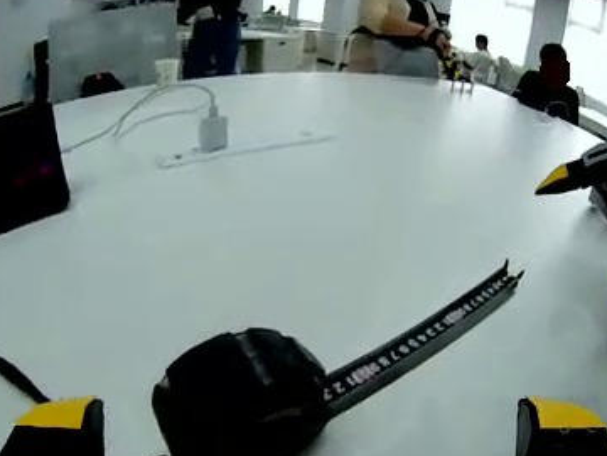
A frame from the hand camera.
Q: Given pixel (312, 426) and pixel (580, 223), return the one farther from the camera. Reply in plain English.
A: I think pixel (580, 223).
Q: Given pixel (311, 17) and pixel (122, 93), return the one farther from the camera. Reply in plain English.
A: I think pixel (311, 17).
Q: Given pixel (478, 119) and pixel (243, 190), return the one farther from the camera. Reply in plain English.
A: I think pixel (478, 119).
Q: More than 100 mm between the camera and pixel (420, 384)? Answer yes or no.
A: yes
